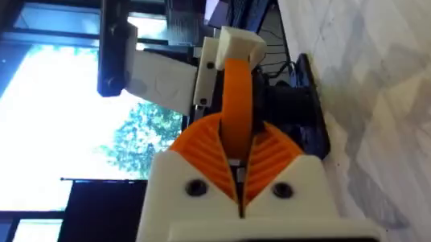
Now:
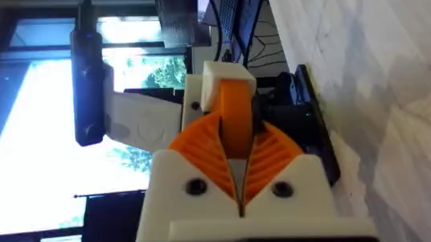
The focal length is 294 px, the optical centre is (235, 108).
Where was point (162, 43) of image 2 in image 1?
[165, 41]
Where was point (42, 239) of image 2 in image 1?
[21, 220]
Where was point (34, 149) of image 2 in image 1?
[24, 131]
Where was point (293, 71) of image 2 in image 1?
[294, 60]
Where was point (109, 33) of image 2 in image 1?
hidden
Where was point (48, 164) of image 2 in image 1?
[37, 147]
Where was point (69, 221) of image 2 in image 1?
[52, 204]
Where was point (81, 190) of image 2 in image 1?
[67, 176]
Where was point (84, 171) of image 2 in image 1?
[72, 158]
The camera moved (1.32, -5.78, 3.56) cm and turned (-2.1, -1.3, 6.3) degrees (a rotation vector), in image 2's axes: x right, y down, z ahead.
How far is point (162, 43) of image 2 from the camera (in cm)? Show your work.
Match in image 1: (165, 41)
Lens distortion: small
Corrected for the turn = (165, 41) rotated by (2.1, 1.3, -6.3) degrees = (164, 38)
Shift in y = 38 - 43 = -5 px, too small to triangulate
Depth ≈ 319.8 cm
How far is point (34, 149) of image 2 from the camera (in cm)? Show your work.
Match in image 1: (24, 131)
Lens distortion: small
Corrected for the turn = (24, 131) rotated by (2.1, 1.3, -6.3) degrees = (38, 142)
Shift in y = 142 - 149 = -7 px, too small to triangulate
Depth ≈ 241.2 cm
